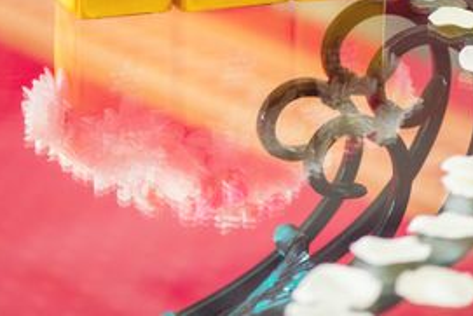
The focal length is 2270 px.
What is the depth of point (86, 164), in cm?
140.8
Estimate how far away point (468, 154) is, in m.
1.419
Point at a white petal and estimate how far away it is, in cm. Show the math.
Location: (337, 287)
Edge pixels: (295, 288), (381, 287)
Span in pixels = √((381 − 295)² + (288 − 287)²) = 86 px
True span ≈ 4.8 cm
Depth = focal length × true span / span in pixels = 2270 × 4.8 / 86 = 126.7 cm
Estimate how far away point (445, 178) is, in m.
1.389
